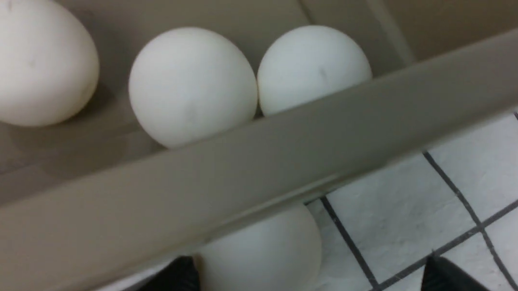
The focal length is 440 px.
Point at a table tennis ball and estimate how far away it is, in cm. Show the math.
Location: (192, 79)
Edges: (131, 103), (248, 62)
Size in pixels = √((248 − 131)² + (103 − 62)²) = 124 px
True size ≈ 3.7 cm
Depth = focal length × true size / size in pixels = 440 × 3.7 / 124 = 13.1 cm
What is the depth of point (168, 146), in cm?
13.4
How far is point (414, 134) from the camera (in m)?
0.073
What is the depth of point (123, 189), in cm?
6.0
